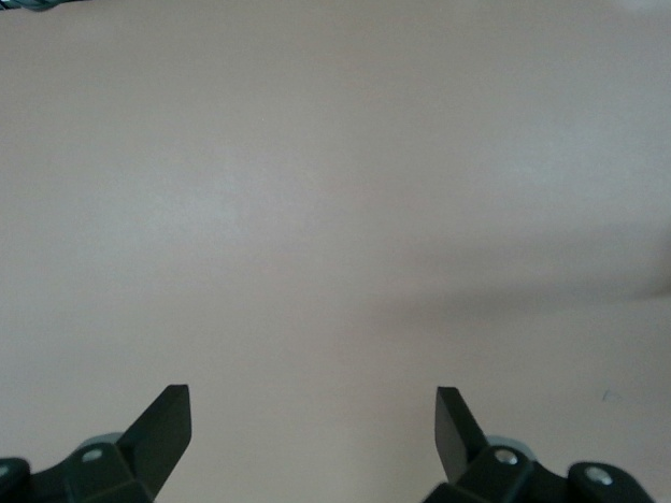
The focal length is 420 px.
Work out how far the point at (47, 375) is from the camera's viewpoint. A rough figure will do.
Answer:
664 mm
i need the depth for the point at (416, 387)
A rough figure will do.
Answer:
650 mm
From where this photo was taken, how far away is the point at (611, 102)? A rough figure will do.
Answer:
613 mm
At what distance from the camera does the point at (340, 405) appear? A rough figure will do.
Answer:
656 mm
the depth at the point at (619, 285)? A rough figure will do.
Answer:
631 mm
